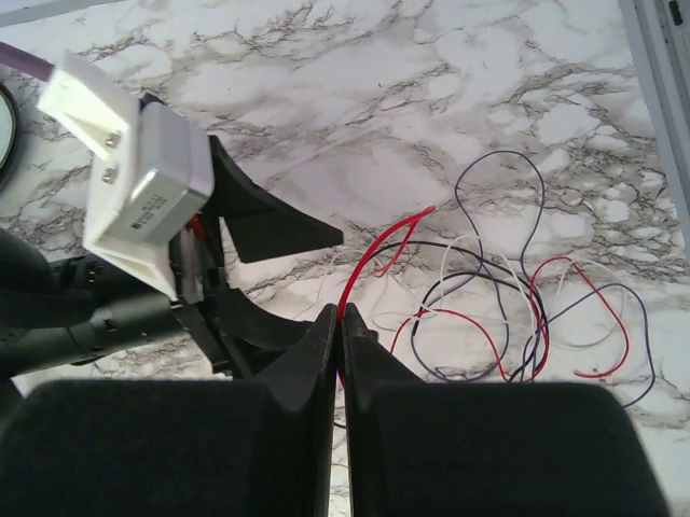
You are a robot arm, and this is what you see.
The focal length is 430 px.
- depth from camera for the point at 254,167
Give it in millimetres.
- 458 mm
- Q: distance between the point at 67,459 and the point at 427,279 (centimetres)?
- 38.8 cm
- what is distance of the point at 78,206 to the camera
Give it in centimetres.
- 48.4 cm
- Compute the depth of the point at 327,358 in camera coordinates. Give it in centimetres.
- 9.5 cm
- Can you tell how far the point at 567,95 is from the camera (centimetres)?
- 41.9 cm
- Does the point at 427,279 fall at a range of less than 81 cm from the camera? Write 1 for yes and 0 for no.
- 1
